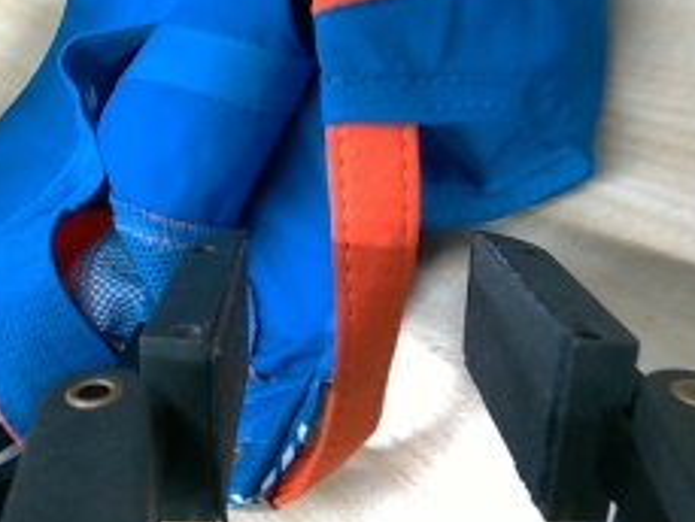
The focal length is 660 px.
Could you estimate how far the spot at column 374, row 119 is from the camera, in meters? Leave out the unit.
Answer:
0.108
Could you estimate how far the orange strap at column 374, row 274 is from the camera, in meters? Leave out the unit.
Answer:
0.110
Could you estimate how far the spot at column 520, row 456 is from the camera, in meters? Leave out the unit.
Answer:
0.084
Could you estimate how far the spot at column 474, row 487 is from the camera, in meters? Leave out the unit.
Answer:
0.123
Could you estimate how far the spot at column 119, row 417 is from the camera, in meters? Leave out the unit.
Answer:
0.064
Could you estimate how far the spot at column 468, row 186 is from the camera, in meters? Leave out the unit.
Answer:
0.126
